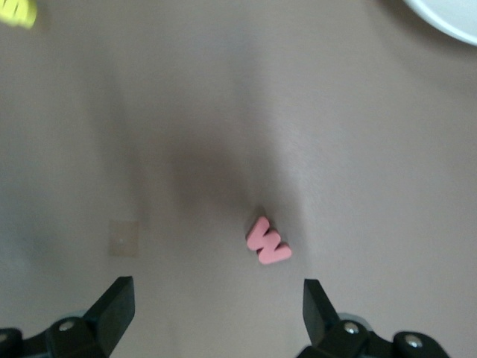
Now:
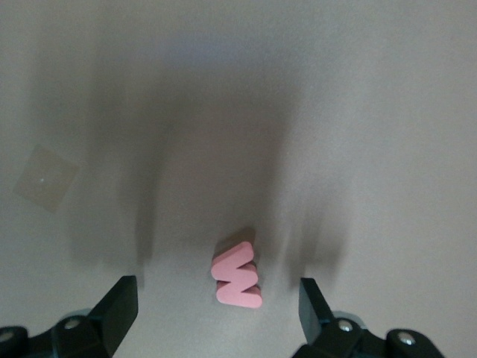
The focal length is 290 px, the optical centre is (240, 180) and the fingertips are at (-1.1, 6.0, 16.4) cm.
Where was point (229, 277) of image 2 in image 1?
[261, 243]
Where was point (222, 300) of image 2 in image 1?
[264, 261]
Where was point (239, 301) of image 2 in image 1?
[276, 257]
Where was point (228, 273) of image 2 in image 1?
[259, 241]
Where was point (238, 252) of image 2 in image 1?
[259, 225]
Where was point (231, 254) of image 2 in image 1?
[255, 228]
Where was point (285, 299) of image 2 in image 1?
[307, 242]
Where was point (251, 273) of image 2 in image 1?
[274, 235]
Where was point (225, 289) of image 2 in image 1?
[262, 253]
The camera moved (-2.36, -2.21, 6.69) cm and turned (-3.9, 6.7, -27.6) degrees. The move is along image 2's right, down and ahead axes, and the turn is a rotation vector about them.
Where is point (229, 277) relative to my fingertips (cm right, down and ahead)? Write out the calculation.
Match in image 1: (261, 243)
Lens distortion: small
Without the rotation = (261, 243) rotated by (3.9, -6.7, 27.6) degrees = (202, 218)
Parallax in y = 218 - 277 = -59 px
Pixels from centre = 218 - 180 = 38 px
Depth = (focal length * move down - pixels from centre * move ahead) / parallax = (290 * (-2.21) - 38 * 6.69) / (-59) = (-640.9 - 254.22) / (-59) = -895.12 / (-59) = 15.2 cm
Right of the camera = (x - centre x) * depth / focal length = (229 - 240) * 15.2 / 290 = -0.6 cm
Down from the camera = (y - centre y) * depth / focal length = (277 - 180) * 15.2 / 290 = 5.1 cm
Offset = (right, down, depth) - fingertips = (-0.6, 5.1, 15.2) - (-1.1, 6.0, 16.4) = (0.5, -0.9, -1.2) cm
Between the fingers? yes
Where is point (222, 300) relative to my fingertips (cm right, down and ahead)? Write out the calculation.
Match in image 1: (264, 261)
Lens distortion: small
Without the rotation = (264, 261) rotated by (3.9, -6.7, 27.6) degrees = (196, 235)
Parallax in y = 235 - 300 = -65 px
Pixels from centre = 235 - 180 = 55 px
Depth = (focal length * move down - pixels from centre * move ahead) / parallax = (290 * (-2.21) - 55 * 6.69) / (-65) = (-640.9 - 367.95) / (-65) = -1008.85 / (-65) = 15.5 cm
Right of the camera = (x - centre x) * depth / focal length = (222 - 240) * 15.5 / 290 = -1.0 cm
Down from the camera = (y - centre y) * depth / focal length = (300 - 180) * 15.5 / 290 = 6.4 cm
Offset = (right, down, depth) - fingertips = (-1.0, 6.4, 15.5) - (-1.1, 6.0, 16.4) = (0.1, 0.4, -0.9) cm
Between the fingers? yes
